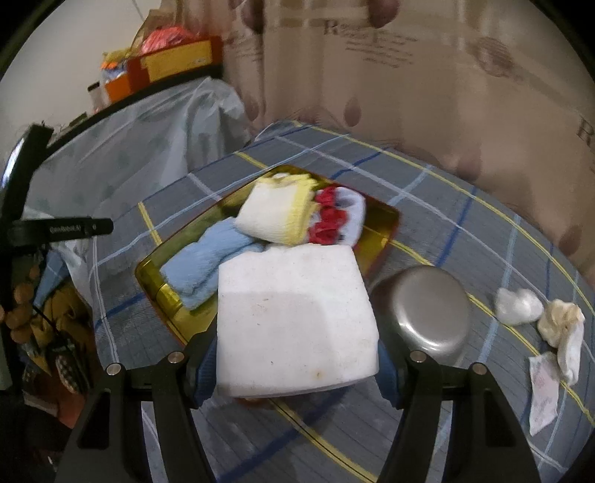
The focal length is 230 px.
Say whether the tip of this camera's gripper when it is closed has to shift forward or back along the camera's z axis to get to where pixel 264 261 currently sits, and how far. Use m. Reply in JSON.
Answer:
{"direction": "back", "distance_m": 0.021}

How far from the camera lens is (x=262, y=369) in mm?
79

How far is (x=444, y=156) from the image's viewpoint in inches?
13.86

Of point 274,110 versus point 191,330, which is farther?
point 274,110

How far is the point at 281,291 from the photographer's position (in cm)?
9.9

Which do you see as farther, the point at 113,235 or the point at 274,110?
the point at 274,110

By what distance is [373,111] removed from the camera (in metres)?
0.408

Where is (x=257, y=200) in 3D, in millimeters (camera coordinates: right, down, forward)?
(-40, -53, 225)

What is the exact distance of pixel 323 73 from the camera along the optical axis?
1.396ft

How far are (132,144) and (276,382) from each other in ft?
2.635

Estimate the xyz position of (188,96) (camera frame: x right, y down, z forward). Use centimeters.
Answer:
(-36.8, -53.2, 58.3)

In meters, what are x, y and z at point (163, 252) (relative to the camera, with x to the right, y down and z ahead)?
(-0.137, 0.000, 0.208)

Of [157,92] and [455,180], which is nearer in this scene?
[455,180]

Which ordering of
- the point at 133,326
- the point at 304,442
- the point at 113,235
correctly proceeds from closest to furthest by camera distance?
the point at 304,442 < the point at 133,326 < the point at 113,235

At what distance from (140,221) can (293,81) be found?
0.465 m

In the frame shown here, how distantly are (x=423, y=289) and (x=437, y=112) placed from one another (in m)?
0.355

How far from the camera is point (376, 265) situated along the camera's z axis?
0.683ft

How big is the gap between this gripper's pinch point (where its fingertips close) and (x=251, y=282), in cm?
4.2

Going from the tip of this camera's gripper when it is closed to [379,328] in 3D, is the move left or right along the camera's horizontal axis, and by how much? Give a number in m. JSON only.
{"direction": "right", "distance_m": 0.034}

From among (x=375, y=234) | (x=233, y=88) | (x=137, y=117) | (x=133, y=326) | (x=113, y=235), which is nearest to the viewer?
(x=133, y=326)

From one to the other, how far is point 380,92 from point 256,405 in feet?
1.767

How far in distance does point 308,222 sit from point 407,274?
102 millimetres

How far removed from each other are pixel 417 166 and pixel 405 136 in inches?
2.98

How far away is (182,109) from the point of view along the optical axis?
0.595 meters

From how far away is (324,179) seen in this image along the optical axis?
272 mm

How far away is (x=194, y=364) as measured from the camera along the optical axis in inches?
2.74

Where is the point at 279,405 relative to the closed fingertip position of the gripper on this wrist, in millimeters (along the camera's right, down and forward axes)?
(-15, 84, 22)
